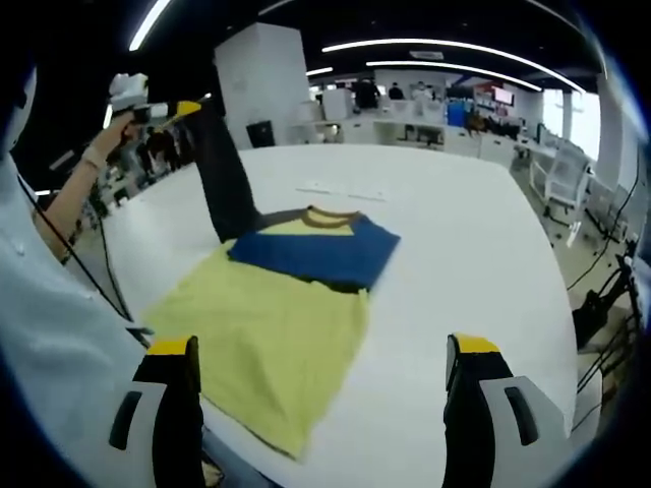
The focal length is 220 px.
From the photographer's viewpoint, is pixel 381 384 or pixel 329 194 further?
pixel 329 194

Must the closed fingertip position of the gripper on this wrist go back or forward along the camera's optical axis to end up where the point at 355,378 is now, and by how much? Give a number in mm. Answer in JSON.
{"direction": "forward", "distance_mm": 79}

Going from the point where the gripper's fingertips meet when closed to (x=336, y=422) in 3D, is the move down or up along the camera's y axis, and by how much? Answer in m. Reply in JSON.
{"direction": "down", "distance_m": 0.129}

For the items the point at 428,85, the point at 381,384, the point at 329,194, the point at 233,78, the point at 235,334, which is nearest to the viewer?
the point at 381,384

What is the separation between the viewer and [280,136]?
2.78 meters

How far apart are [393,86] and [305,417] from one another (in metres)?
6.97

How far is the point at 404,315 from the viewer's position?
0.26 meters

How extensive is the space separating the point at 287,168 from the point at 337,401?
85.1 centimetres

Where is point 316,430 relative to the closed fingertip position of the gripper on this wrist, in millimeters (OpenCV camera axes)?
(-16, 137, 34)

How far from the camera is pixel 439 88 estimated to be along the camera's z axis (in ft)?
13.36

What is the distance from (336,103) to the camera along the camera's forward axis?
2133mm

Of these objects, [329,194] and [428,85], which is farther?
[428,85]

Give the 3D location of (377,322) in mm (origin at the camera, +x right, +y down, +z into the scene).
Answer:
(73, 102, 262)

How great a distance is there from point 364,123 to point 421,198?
2016 mm

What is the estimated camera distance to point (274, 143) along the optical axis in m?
2.75

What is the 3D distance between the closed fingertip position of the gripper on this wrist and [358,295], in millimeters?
173

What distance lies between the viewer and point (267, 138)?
102.44 inches

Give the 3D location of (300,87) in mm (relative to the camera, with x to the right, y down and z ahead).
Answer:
(-338, -2510, 2775)

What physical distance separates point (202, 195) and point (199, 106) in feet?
1.91

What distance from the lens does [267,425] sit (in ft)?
0.54

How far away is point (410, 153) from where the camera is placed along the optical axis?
85.2 centimetres

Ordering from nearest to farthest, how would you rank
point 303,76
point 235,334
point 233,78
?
point 235,334 → point 233,78 → point 303,76

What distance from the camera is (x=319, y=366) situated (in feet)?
0.73

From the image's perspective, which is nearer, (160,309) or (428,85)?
(160,309)

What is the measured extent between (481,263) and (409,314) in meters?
0.18

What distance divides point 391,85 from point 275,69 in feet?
13.77

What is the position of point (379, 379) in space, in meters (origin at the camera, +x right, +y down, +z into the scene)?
(0.065, 0.150, 0.200)
